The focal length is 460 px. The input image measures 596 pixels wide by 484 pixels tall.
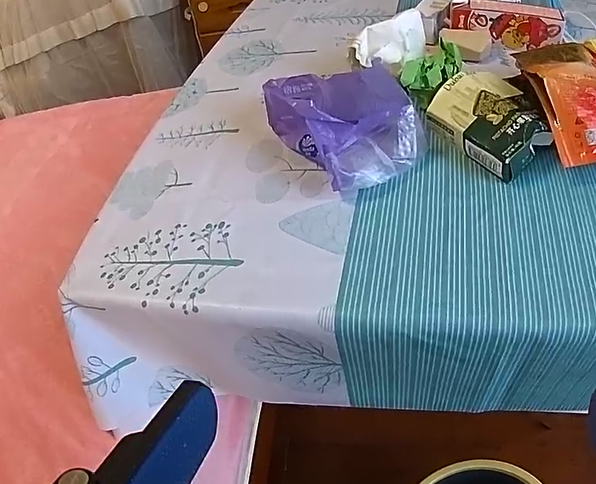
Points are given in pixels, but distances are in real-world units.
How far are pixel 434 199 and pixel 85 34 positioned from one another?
4.431 feet

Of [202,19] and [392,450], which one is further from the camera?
[202,19]

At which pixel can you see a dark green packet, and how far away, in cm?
(492, 123), 32.5 cm

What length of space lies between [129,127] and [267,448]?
580mm

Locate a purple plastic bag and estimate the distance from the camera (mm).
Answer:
(338, 123), 338 mm

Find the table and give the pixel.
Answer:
[496,291]

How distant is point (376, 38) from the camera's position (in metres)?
0.398

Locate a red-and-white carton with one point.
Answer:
[508, 21]

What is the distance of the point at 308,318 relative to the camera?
0.954 feet

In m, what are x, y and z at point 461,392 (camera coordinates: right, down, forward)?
(0.122, 0.117, 0.321)

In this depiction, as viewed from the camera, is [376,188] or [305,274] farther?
[376,188]

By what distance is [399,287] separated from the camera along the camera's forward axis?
0.946 feet

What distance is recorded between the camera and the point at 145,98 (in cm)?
80.6

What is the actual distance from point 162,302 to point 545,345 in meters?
0.263

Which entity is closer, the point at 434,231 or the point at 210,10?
the point at 434,231

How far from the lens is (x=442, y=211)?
0.324 m

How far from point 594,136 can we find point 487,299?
16.7cm

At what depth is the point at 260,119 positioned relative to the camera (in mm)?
442

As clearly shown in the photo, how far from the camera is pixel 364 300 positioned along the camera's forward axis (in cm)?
28.8

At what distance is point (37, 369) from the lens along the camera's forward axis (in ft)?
1.533

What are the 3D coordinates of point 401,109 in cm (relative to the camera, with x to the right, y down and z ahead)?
(7.6, -10.2, 33.3)
